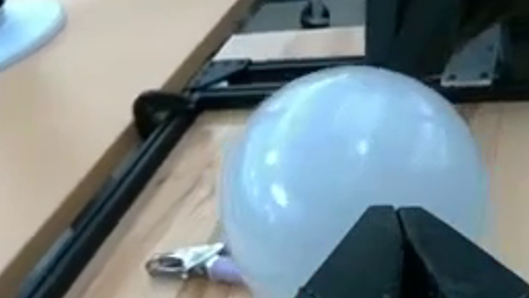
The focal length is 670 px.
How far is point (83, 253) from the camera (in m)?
0.580
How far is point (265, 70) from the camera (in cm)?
76.7
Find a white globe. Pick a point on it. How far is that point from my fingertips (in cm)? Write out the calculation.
Where the fingertips would meet: at (397, 236), depth ~ 11.0 cm
White globe: at (355, 142), depth ~ 12.9 cm
Forward = object depth - fingertip depth = 12.9 - 11.0 = 1.9 cm
Right of the fingertips ~ -0.6 cm
Down from the fingertips ~ -1.5 cm
Distance = sqrt(forward**2 + right**2 + down**2) = sqrt(1.9**2 + (-0.6)**2 + (-1.5)**2) = 2.5 cm
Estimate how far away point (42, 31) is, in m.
1.039
